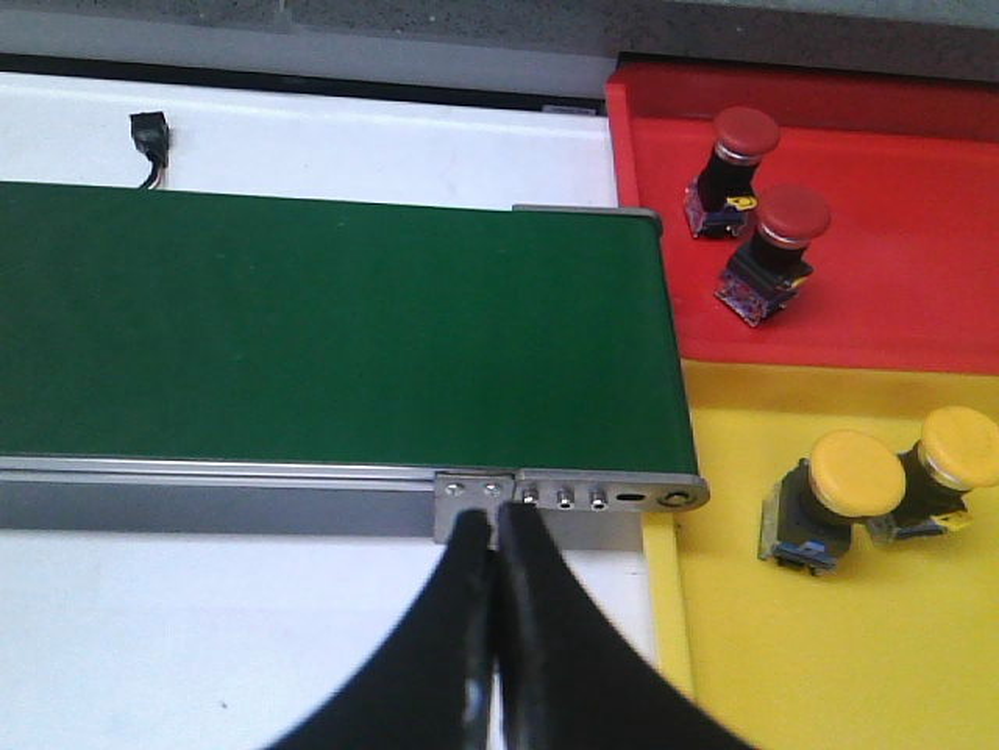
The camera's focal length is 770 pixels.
**Which direction of camera yaw, left or right, would take the yellow tray seen at x=871, y=655 farther from the middle of the image?**
left

**Between saying the yellow button seen at x=859, y=477 is on the photo's right and saying it is on the photo's left, which is the mistake, the second or the first?**
the second

